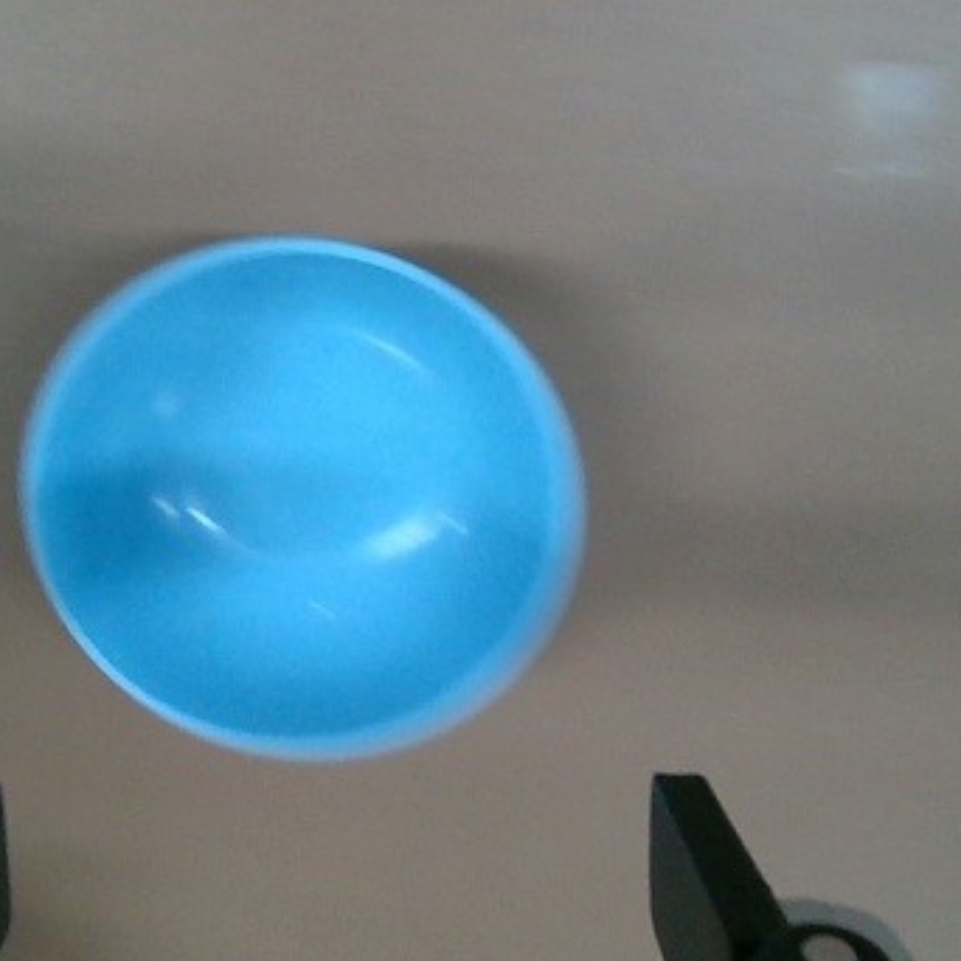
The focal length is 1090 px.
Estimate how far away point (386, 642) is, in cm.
30.2
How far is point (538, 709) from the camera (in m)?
0.343
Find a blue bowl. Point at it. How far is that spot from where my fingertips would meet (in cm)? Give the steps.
Where the fingertips would meet: at (333, 800), depth: about 16.4 cm
Blue bowl: at (302, 473), depth: about 31.2 cm
Forward = object depth - fingertip depth = 31.2 - 16.4 = 14.8 cm
Right of the fingertips: about -1.8 cm
Down from the fingertips: about -3.8 cm
Distance = sqrt(forward^2 + right^2 + down^2) = sqrt(14.8^2 + (-1.8)^2 + (-3.8)^2) = 15.4 cm
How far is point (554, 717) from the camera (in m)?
0.343
